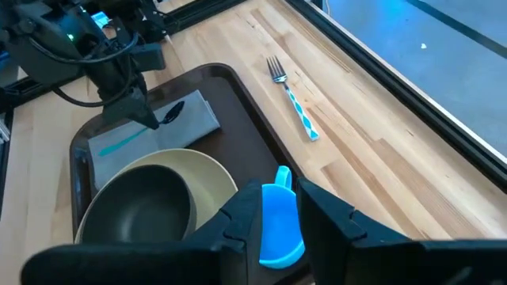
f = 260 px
Is the fork at (x=279, y=75) less than 0.3 m from where the fingers end? Write 1 for yes and 0 for no.
0
Tell me how much farther the gripper must advance to line up with the teal handle at (x=283, y=174). Use m.
The teal handle at (x=283, y=174): 0.191 m.
To grab the teal handle at (x=283, y=174), do I steer left or right?
Confirmed: right.
Should the hand be moved left or right to match up with the grey napkin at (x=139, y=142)?
Left.
